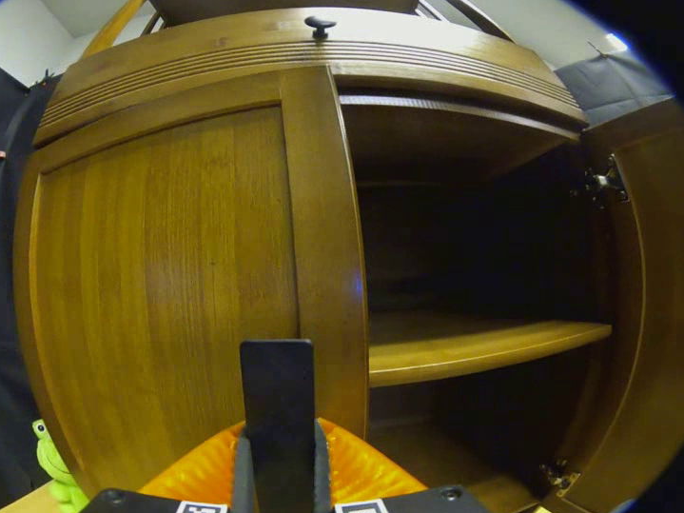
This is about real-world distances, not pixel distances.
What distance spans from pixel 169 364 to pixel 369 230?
1.611ft

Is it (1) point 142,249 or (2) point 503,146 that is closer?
(1) point 142,249

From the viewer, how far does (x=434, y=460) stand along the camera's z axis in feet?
1.318

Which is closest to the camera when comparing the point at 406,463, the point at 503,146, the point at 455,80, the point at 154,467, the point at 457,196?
the point at 154,467

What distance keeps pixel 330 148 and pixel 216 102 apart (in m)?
0.085

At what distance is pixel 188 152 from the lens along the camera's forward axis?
16.2 centimetres

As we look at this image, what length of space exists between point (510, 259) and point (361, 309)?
375 mm

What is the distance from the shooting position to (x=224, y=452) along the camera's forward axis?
92 mm

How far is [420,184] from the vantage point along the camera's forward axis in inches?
22.10

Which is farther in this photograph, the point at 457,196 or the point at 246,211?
the point at 457,196

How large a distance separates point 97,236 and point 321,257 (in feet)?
0.504

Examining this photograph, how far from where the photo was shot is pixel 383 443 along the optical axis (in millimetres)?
487

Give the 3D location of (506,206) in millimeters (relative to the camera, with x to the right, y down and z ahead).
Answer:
(261, -93, 424)

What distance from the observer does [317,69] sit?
0.163m

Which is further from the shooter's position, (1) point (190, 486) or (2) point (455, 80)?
(2) point (455, 80)

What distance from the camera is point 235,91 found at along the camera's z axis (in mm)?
162

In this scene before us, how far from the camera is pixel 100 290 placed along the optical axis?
154 millimetres

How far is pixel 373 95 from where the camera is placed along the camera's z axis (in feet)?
0.706

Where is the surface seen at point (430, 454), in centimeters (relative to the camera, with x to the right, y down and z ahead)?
(18.3, 38.9, 42.4)

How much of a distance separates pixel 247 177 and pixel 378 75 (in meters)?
0.148

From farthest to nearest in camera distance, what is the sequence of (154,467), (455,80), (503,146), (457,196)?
(457,196) > (503,146) > (455,80) > (154,467)

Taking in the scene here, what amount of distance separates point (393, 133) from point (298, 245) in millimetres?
207

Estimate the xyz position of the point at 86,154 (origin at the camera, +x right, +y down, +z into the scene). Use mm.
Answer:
(-188, -98, 160)
